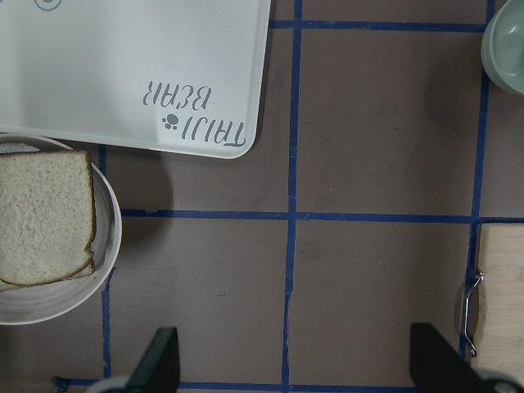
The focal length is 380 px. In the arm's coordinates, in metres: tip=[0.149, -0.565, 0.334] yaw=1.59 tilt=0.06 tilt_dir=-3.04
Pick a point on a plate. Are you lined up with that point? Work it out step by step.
Plate: at (31, 304)
Where the gripper would land: (275, 227)
Gap right in the picture ≈ -0.305 m
Gap up in the picture ≈ -0.084 m
Picture right, in the arm's axes = (cos(yaw), sin(yaw)) = (cos(1.59), sin(1.59)) = (-0.019, 1.000)
Picture up, in the arm's axes = (-sin(yaw), cos(yaw)) = (-1.000, -0.019)
Move = gap right × picture right + gap up × picture up = -0.305 × (-0.019, 1.000) + (-0.084) × (-1.000, -0.019) = (0.090, -0.303) m
New position = tip + move = (0.149, -0.565) + (0.090, -0.303) = (0.239, -0.868) m
Length of the move = √(0.090² + (-0.303)²) = 0.316 m
Lined up (within 0.02 m)? 0.316 ≥ 0.02, so no
